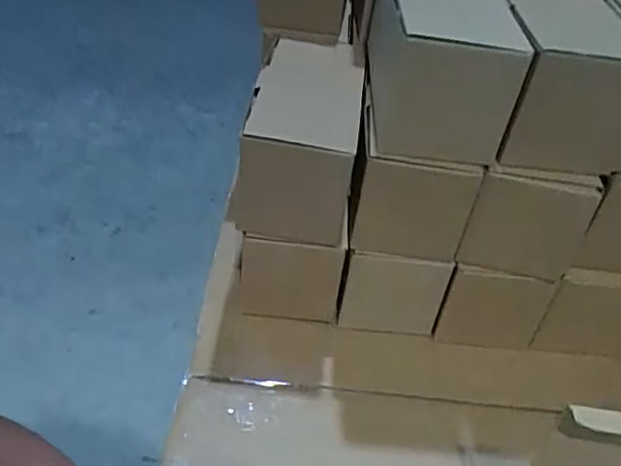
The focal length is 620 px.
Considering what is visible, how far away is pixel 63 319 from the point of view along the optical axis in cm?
156.1

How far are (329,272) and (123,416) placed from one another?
98.5 centimetres

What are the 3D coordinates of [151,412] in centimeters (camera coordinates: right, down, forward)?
(-35.0, 39.4, 135.6)

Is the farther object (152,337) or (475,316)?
(152,337)

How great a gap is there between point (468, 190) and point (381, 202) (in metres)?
0.070

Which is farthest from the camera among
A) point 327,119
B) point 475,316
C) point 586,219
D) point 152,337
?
point 152,337

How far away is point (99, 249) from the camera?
1787 millimetres

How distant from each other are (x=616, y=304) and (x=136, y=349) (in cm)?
119.8

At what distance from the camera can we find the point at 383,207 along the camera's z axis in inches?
19.95

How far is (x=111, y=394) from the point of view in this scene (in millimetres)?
1397

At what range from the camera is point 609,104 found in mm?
448

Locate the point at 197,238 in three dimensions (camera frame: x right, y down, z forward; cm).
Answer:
(-34.7, 1.6, 189.2)

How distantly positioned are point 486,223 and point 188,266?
1.359 m

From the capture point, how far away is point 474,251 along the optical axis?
53.3 centimetres

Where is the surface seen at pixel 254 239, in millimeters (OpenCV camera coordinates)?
(-49, 5, 539)

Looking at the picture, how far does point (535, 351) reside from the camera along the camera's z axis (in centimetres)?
59.4

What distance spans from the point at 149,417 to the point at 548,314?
3.361 feet

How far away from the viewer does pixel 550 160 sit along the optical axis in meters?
0.497

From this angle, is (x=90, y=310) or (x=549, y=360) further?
(x=90, y=310)

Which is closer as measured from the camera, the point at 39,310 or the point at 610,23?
the point at 610,23

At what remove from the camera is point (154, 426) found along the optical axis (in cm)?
133.6

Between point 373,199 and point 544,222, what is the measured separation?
14.3cm

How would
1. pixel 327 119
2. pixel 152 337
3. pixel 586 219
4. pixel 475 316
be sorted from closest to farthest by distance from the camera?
1. pixel 586 219
2. pixel 475 316
3. pixel 327 119
4. pixel 152 337
